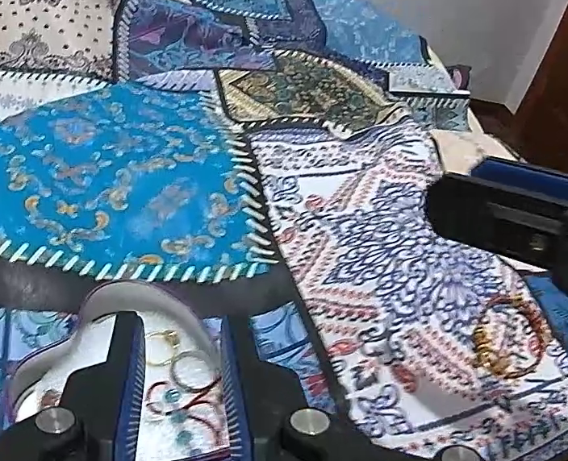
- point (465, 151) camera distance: 46.4 centimeters
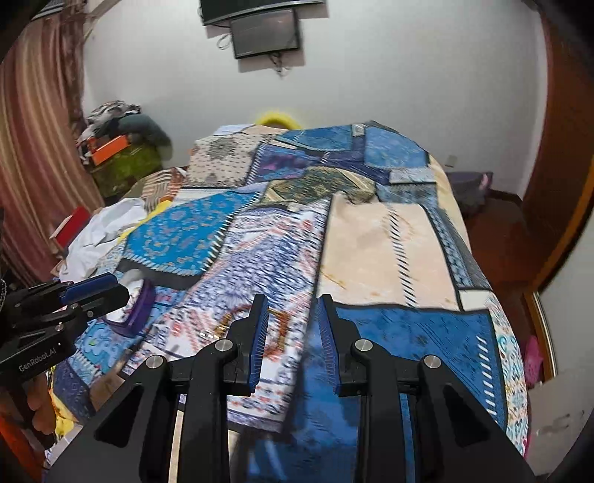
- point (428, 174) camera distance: 51.4 centimeters
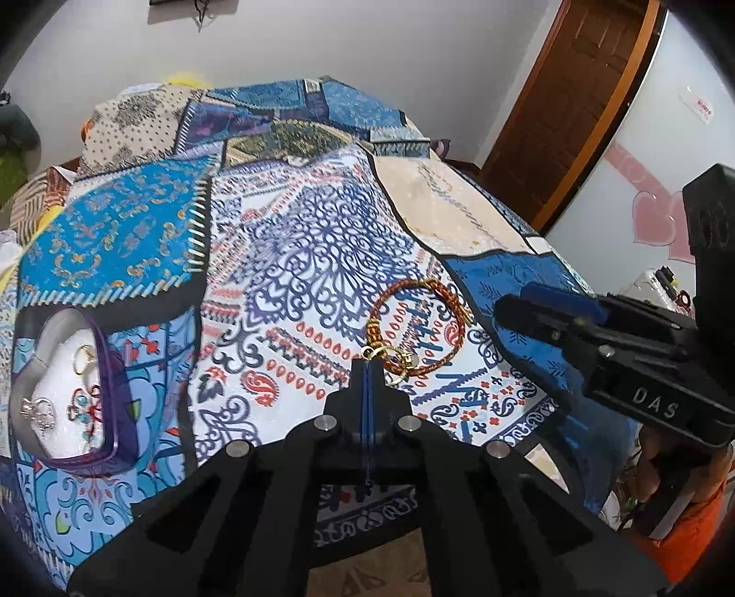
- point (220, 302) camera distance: 14.3 centimeters
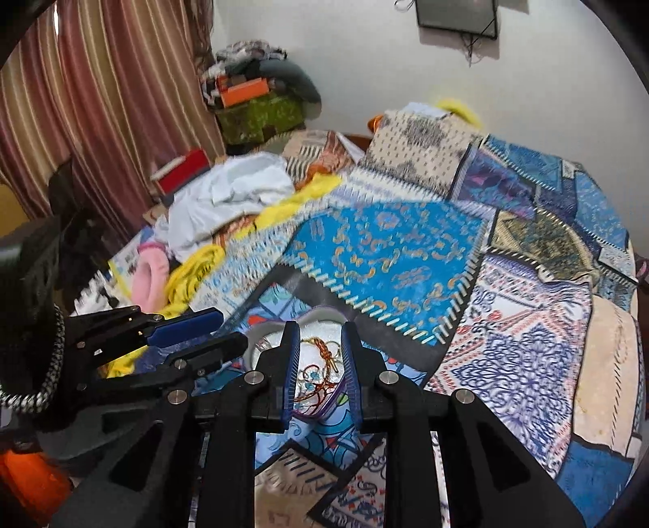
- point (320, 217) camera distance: 32.7 centimeters
